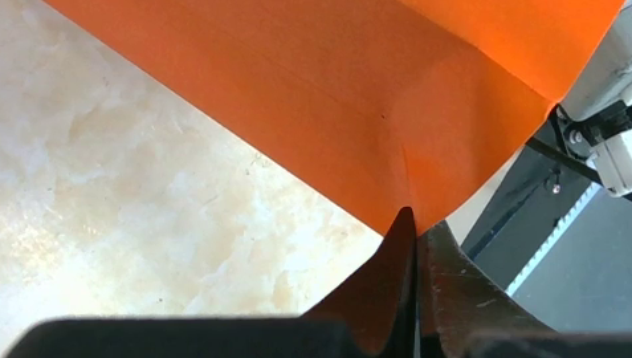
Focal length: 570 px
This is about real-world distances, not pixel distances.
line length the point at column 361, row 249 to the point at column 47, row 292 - 188 mm
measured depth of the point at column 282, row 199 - 366 mm
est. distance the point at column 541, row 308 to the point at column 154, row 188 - 379 mm
